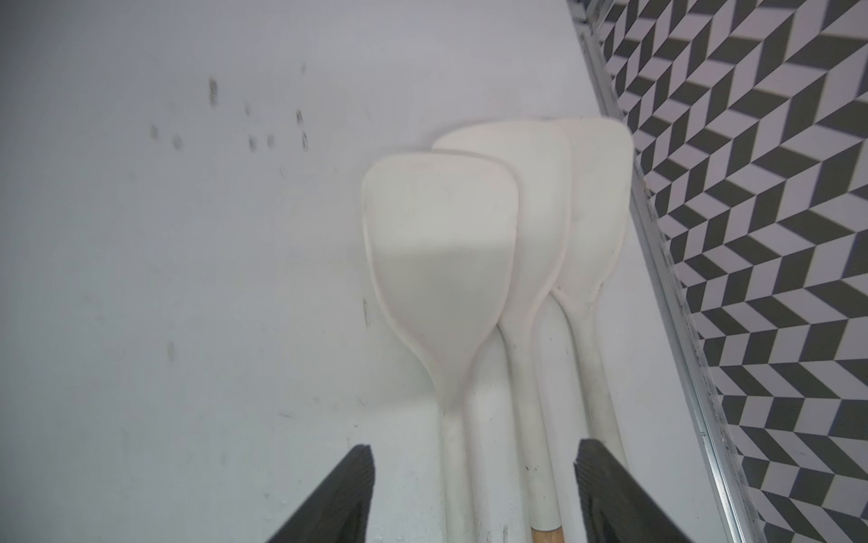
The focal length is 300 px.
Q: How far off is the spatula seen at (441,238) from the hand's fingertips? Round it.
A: 5 in
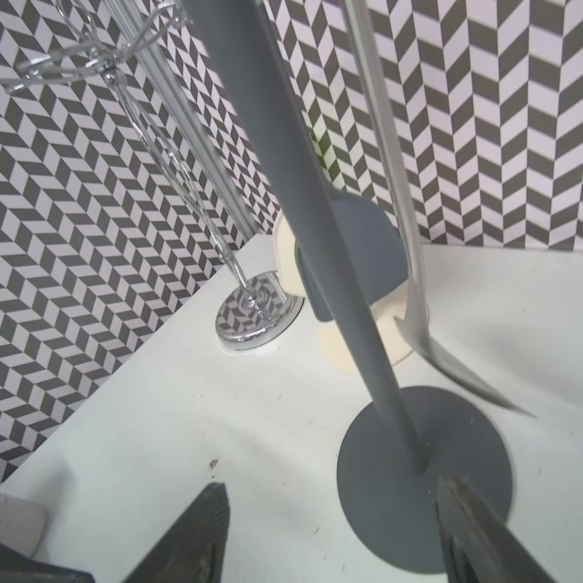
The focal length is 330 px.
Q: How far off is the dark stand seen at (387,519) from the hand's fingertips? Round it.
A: 8 in
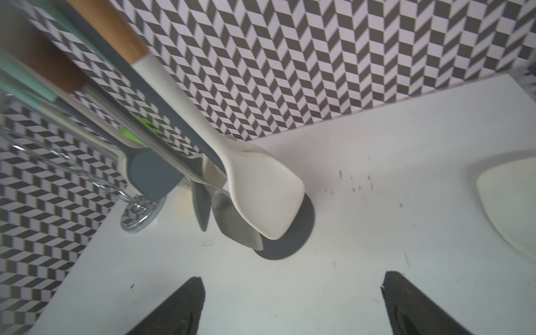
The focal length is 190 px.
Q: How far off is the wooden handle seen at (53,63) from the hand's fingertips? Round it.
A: 7 in
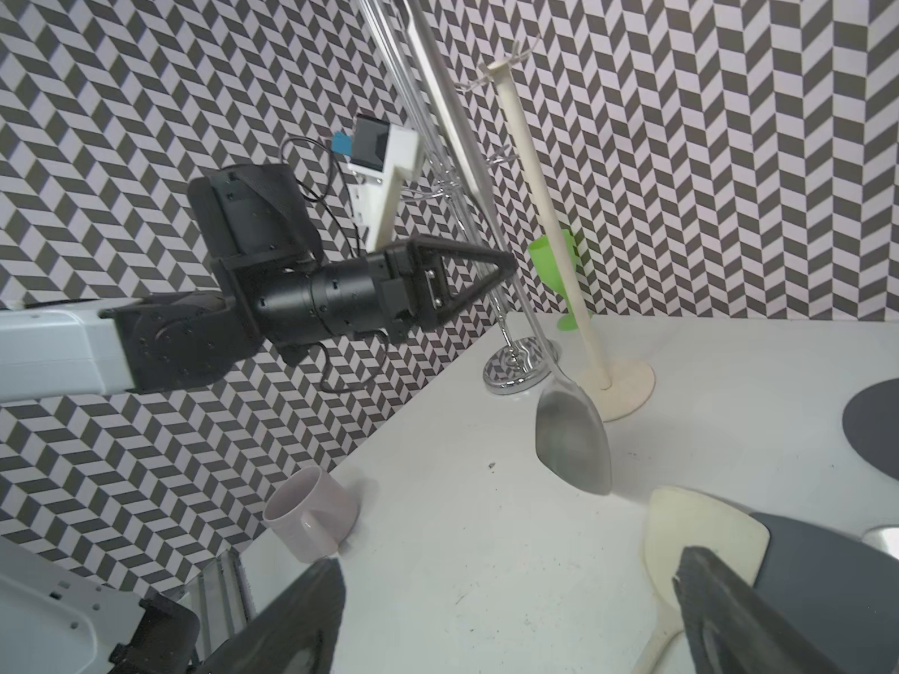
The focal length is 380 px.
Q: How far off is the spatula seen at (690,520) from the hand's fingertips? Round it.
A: 13 in
